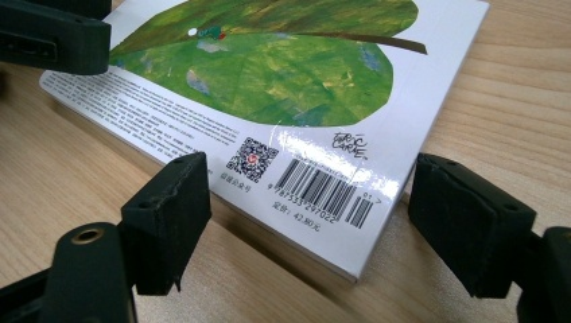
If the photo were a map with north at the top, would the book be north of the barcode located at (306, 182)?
yes
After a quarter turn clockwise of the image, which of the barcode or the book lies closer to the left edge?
the barcode
